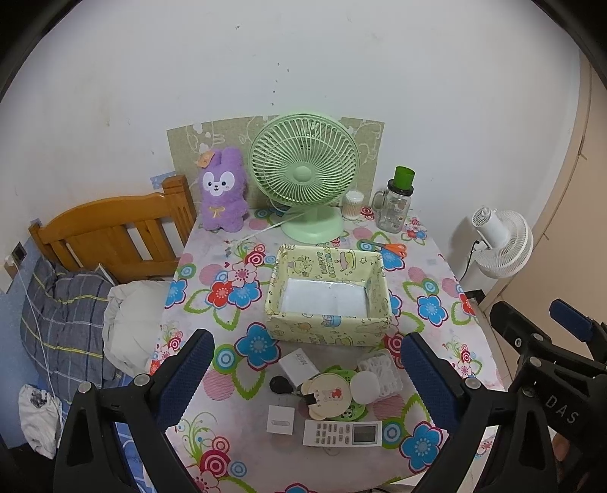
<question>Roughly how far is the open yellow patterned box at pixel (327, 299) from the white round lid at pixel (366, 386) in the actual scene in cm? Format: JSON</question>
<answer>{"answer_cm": 19.7}</answer>
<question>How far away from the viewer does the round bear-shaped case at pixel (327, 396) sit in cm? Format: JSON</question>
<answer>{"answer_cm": 31.9}</answer>
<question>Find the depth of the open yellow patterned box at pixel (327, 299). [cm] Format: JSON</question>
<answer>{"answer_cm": 46.9}</answer>
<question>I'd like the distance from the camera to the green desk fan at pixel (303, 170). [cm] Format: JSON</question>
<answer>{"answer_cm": 40.4}</answer>
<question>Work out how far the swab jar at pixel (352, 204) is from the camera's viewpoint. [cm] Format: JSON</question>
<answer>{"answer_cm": 63.7}</answer>
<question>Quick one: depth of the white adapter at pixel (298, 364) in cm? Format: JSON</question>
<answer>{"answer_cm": 35.7}</answer>
